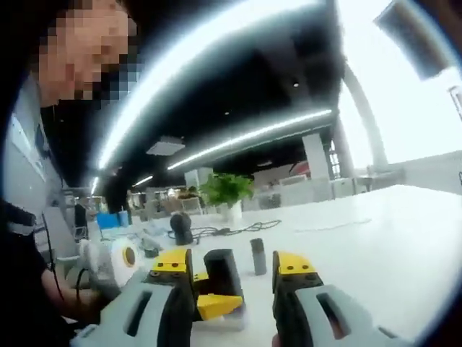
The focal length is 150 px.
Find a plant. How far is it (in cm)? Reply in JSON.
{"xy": [224, 188], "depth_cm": 91.6}
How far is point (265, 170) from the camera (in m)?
4.87
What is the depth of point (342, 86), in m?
2.14
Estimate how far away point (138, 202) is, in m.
4.49
